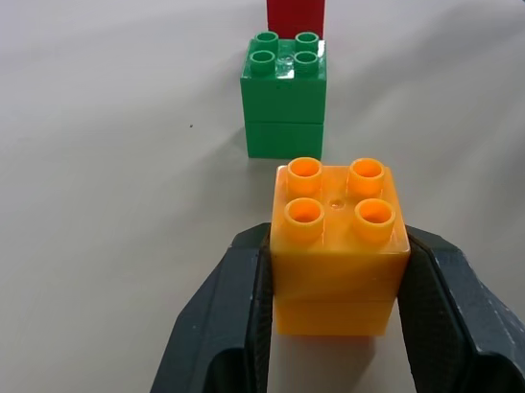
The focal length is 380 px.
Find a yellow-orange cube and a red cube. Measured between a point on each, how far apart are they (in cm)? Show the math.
Yellow-orange cube: at (340, 242), depth ≈ 8.3 cm
Red cube: at (295, 3), depth ≈ 19.6 cm
Offset in the image plane ≈ 11.7 cm
Depth offset = 19.6 - 8.3 = 11.3 cm
Distance = sqrt(offset in the image plane^2 + depth offset^2) = sqrt(11.7^2 + 11.3^2) = 16.3 cm
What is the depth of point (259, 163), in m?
0.162
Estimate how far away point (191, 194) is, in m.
0.149
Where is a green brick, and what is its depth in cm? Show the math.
Location: (274, 140)
Edges: (246, 139), (322, 141)
Size in the image = sqrt((322 - 246)^2 + (141 - 139)^2) = 76 px
True size ≈ 3.1 cm
Depth = focal length * true size / size in the image = 380 * 3.1 / 76 = 15.5 cm
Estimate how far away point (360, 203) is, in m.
0.085
